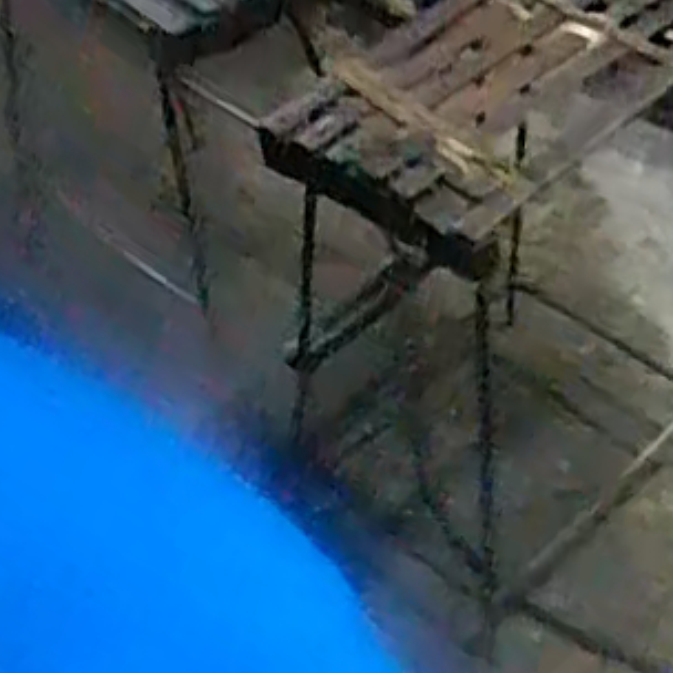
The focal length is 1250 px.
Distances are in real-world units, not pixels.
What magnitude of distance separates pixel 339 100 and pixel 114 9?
429 millimetres

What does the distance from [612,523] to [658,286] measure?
461 mm

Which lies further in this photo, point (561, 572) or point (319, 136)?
point (561, 572)

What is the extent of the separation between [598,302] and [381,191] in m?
0.948

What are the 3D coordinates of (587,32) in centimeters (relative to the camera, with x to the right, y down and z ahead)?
(24.0, -29.1, 119.1)

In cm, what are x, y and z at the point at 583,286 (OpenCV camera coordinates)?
(39.8, -8.1, 200.4)

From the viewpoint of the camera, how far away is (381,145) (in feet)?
3.618

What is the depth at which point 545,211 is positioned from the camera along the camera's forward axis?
197.5cm

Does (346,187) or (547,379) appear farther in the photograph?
(547,379)

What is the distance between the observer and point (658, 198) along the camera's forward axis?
2.051 metres

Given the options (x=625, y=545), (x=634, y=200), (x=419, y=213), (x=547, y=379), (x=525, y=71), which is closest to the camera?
(x=419, y=213)

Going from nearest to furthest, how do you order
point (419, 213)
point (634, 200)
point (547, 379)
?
point (419, 213) → point (547, 379) → point (634, 200)

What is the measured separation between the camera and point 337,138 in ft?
3.653

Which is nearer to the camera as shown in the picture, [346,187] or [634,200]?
[346,187]

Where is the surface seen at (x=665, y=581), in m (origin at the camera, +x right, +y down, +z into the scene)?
(0.432, 0.322, 1.612)

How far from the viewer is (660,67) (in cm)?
114.9

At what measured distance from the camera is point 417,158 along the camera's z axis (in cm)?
108.3

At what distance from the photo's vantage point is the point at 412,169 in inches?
42.93

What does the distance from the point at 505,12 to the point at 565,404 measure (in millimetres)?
725

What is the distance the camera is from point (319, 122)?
1.117 m

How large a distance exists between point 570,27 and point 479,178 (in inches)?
9.32

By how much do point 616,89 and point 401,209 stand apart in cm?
27.3

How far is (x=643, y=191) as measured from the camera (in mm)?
2061
